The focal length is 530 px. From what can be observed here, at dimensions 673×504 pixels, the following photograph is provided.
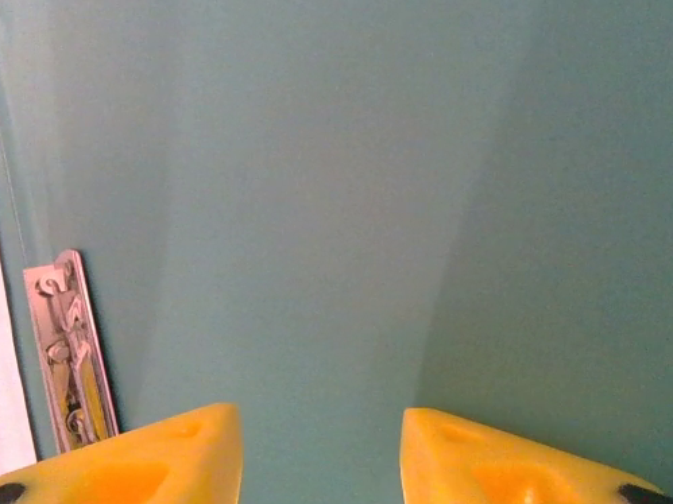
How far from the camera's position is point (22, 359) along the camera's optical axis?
8.68 inches

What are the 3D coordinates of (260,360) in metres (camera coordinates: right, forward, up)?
(-0.017, 0.119, -0.024)

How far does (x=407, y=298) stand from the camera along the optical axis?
9.3 centimetres

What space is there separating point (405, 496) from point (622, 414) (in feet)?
0.135

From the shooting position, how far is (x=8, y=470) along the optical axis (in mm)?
250

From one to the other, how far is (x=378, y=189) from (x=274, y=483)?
0.072m

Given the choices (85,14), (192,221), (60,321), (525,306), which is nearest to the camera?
(525,306)

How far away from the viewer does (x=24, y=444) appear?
23.1cm

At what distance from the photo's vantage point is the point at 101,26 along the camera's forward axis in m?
0.148

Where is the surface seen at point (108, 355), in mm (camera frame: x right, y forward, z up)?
(-73, 167, -33)

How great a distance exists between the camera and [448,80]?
82 millimetres

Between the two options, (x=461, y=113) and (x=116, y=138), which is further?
(x=116, y=138)

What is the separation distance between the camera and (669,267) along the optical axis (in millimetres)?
67

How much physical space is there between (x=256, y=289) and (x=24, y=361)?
156 millimetres

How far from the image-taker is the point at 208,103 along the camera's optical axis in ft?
0.397

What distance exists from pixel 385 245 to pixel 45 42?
0.499ft

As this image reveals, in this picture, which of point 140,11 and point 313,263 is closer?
point 313,263

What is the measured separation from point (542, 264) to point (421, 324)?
0.92 inches

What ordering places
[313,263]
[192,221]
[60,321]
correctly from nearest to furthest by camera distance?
[313,263]
[192,221]
[60,321]

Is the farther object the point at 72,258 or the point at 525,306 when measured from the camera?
the point at 72,258

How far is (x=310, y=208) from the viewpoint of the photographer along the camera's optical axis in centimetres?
10.4

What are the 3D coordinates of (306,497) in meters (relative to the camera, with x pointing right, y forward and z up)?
(-0.006, 0.115, -0.053)

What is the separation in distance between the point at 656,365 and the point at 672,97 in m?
0.034
